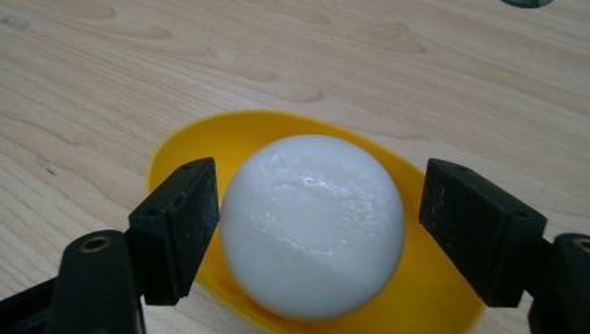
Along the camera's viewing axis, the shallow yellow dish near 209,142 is 4.9 inches out.
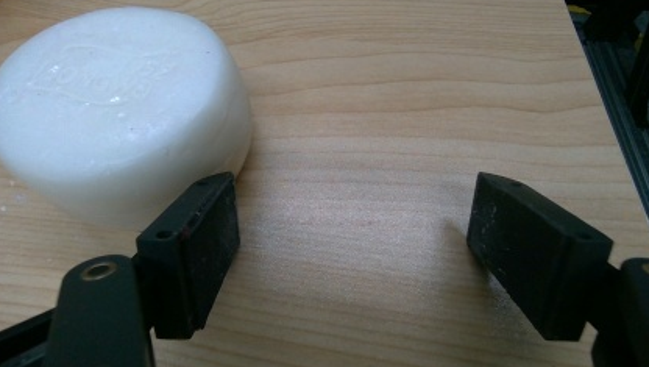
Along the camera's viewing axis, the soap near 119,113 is 3.2 inches out.
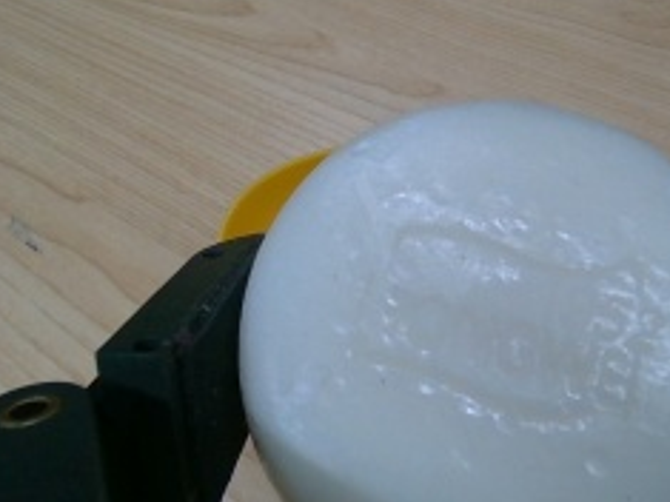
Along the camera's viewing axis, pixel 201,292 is 3.2 inches out.
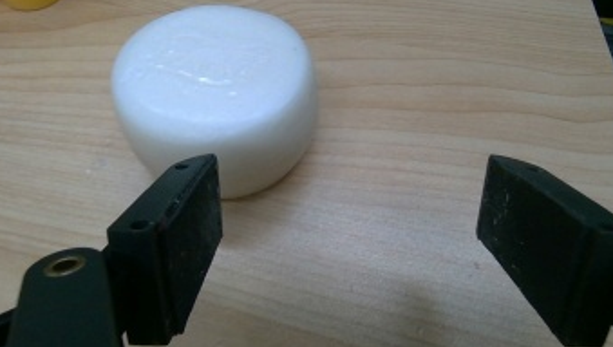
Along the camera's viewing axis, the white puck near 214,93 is 4.5 inches out.
